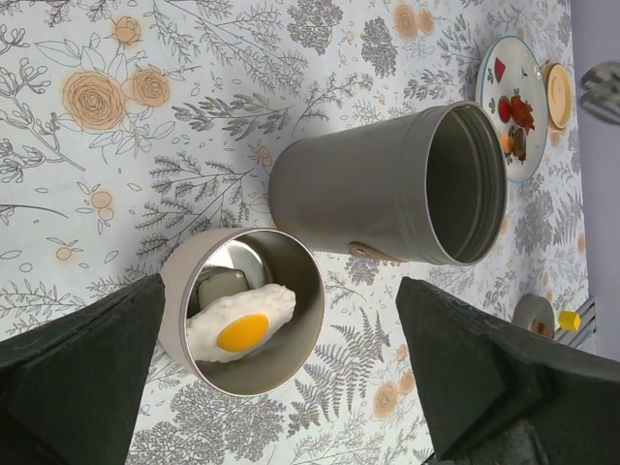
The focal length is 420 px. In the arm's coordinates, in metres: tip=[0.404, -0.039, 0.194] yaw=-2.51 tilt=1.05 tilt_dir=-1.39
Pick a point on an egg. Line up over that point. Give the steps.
Egg: at (231, 328)
Going straight down, the gripper lands at: (132, 267)
Error right in the picture ≈ 0.054 m
Error up in the picture ≈ -0.042 m
Picture right, in the arm's axes = (cos(yaw), sin(yaw)) = (cos(-2.51), sin(-2.51)) = (-0.807, -0.590)
Picture up, in the arm's axes = (-sin(yaw), cos(yaw)) = (0.590, -0.807)
Move = error right · picture right + error up · picture up = 0.054 · (-0.807, -0.590) + (-0.042) · (0.590, -0.807) = (-0.068, 0.002) m
Target = tip + move = (0.404, -0.039) + (-0.068, 0.002) = (0.336, -0.037) m
Length of the move = √((-0.068)² + 0.002²) = 0.068 m
Lined up before the move (within 0.02 m)? 0.068 ≥ 0.02, so no
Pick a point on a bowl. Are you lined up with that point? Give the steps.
Bowl: at (260, 251)
Going straight down, the gripper lands at: (132, 267)
Error right in the picture ≈ 0.099 m
Error up in the picture ≈ 0.012 m
Picture right, in the arm's axes = (cos(yaw), sin(yaw)) = (cos(-2.51), sin(-2.51)) = (-0.807, -0.590)
Picture up, in the arm's axes = (-sin(yaw), cos(yaw)) = (0.590, -0.807)
Move = error right · picture right + error up · picture up = 0.099 · (-0.807, -0.590) + 0.012 · (0.590, -0.807) = (-0.073, -0.068) m
Target = tip + move = (0.404, -0.039) + (-0.073, -0.068) = (0.331, -0.107) m
Length of the move = √((-0.073)² + (-0.068)²) = 0.100 m
Lined up (within 0.02 m)? 0.100 ≥ 0.02, so no
